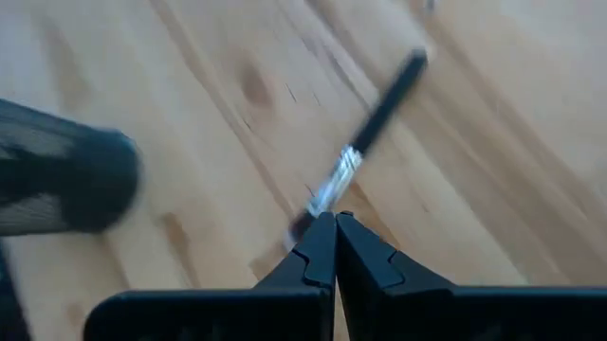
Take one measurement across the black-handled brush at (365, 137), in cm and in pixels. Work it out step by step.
True span ≈ 14.7 cm
Edge pixels: (290, 248), (424, 52)
Span in pixels = √((424 − 290)² + (248 − 52)²) = 237 px
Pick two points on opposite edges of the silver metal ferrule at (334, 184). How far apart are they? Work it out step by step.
True span ≈ 4.7 cm
Edge pixels: (314, 216), (356, 150)
Span in pixels = √((356 − 314)² + (216 − 150)²) = 78 px
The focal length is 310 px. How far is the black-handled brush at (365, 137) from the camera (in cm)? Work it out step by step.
Distance from the camera = focal length × true span ÷ span in pixels = 310 × 14.7 ÷ 237 = 19.2 cm
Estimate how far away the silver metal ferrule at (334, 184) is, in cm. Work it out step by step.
Distance from the camera = focal length × true span ÷ span in pixels = 310 × 4.7 ÷ 78 = 18.7 cm
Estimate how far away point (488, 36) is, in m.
0.184
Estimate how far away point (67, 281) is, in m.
0.233
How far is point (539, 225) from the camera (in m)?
0.163
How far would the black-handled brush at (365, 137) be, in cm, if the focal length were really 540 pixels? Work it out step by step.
Distance from the camera = focal length × true span ÷ span in pixels = 540 × 14.7 ÷ 237 = 33.5 cm
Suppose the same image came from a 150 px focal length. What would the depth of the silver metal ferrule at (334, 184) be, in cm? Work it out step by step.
Distance from the camera = focal length × true span ÷ span in pixels = 150 × 4.7 ÷ 78 = 9.0 cm
